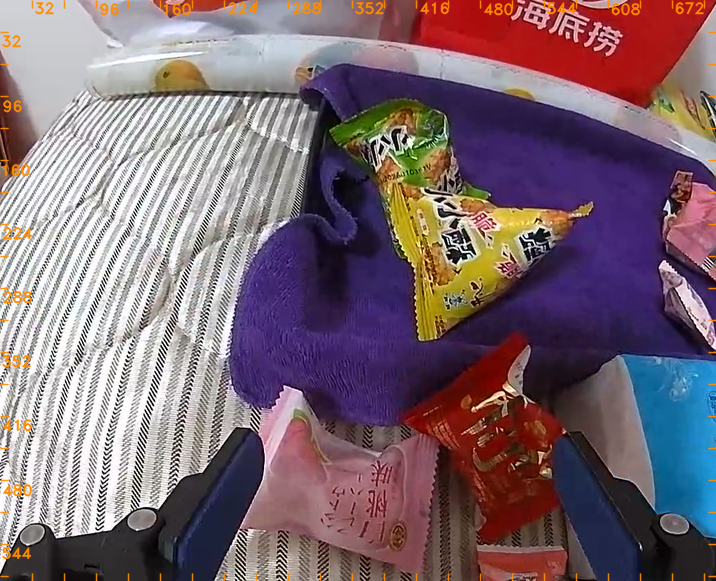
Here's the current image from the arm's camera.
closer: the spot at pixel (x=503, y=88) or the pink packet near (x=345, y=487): pink packet near (x=345, y=487)
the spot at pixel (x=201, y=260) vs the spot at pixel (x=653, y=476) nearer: spot at pixel (x=653, y=476)
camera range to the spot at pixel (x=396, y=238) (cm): 20.2
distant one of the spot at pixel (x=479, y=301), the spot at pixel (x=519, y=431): spot at pixel (x=479, y=301)
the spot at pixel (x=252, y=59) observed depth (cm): 25.9
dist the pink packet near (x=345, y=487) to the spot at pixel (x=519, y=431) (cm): 6.3
